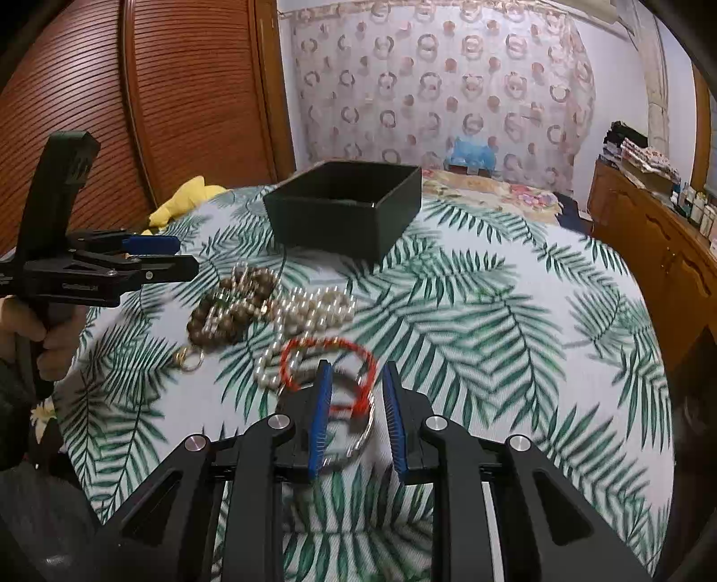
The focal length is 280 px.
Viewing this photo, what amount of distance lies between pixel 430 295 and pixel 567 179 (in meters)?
2.128

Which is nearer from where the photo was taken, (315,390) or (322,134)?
(315,390)

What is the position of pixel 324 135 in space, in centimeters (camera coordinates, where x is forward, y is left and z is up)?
(204.6, 27.8, 142.5)

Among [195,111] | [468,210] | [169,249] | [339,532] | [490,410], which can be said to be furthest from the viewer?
[195,111]

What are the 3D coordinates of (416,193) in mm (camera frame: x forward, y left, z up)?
(284, -66, 120)

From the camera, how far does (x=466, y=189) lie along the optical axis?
113.7 centimetres

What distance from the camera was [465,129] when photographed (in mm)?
1619

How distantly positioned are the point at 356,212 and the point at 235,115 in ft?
4.063

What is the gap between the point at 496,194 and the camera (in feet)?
3.591

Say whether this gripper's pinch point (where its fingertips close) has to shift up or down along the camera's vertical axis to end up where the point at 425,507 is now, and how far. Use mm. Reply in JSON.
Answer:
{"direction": "down", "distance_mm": 63}

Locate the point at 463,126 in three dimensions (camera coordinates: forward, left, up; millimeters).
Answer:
(1607, -777, 1287)

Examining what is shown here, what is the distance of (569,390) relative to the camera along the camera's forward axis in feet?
0.437

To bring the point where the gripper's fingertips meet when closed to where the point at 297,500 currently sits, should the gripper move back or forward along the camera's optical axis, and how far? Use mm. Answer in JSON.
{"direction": "back", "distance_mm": 18}

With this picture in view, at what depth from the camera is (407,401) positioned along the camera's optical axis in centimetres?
9.1

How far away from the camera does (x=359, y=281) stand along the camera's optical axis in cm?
23.0

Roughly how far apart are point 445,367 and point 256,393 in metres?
0.120

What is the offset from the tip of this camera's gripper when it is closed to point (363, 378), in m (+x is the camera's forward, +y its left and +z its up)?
(0.034, -0.003, -0.009)

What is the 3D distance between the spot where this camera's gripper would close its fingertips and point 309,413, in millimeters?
47

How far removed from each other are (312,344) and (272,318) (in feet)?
0.158

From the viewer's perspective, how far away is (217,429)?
0.142 meters

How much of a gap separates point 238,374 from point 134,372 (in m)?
0.111

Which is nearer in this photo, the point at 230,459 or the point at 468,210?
the point at 230,459

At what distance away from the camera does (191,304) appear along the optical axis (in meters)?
0.232

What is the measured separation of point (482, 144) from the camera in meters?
1.634

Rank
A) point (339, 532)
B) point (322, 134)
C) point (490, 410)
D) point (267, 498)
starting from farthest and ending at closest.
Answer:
1. point (322, 134)
2. point (490, 410)
3. point (339, 532)
4. point (267, 498)

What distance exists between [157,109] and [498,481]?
1.218 meters

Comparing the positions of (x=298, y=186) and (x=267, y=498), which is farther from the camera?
(x=298, y=186)
